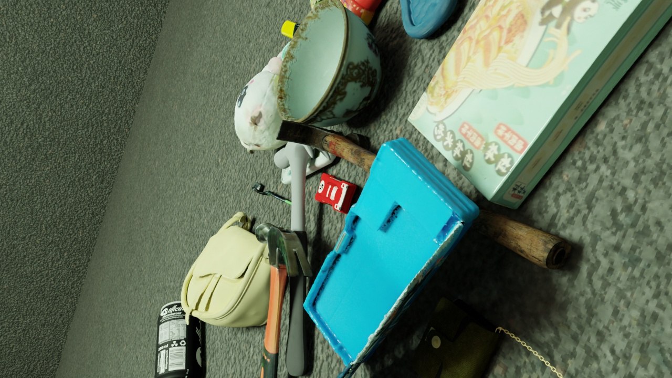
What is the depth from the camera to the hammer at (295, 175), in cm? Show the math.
Edge pixels: (312, 148), (287, 371)
Physical span across the view ≈ 29.2 cm
Apparent span = √((312 - 287)² + (371 - 148)²) = 224 px
Focal length ≈ 480 px
Distance from the camera = focal length · physical span / apparent span = 480 · 29.2 / 224 = 62.6 cm
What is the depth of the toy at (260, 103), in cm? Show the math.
Edge pixels: (272, 57), (276, 149)
Physical span across the view ≈ 14.9 cm
Apparent span = √((276 - 272)² + (149 - 57)²) = 92 px
Distance from the camera = focal length · physical span / apparent span = 480 · 14.9 / 92 = 77.7 cm
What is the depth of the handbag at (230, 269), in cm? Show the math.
Edge pixels: (237, 212), (237, 327)
Physical span across the view ≈ 18.2 cm
Apparent span = 327 - 212 = 115 px
Distance from the camera = focal length · physical span / apparent span = 480 · 18.2 / 115 = 76.0 cm
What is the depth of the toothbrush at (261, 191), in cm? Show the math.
Edge pixels: (254, 184), (290, 205)
Physical span across the view ≈ 6.7 cm
Apparent span = √((290 - 254)² + (205 - 184)²) = 42 px
Distance from the camera = focal length · physical span / apparent span = 480 · 6.7 / 42 = 76.6 cm
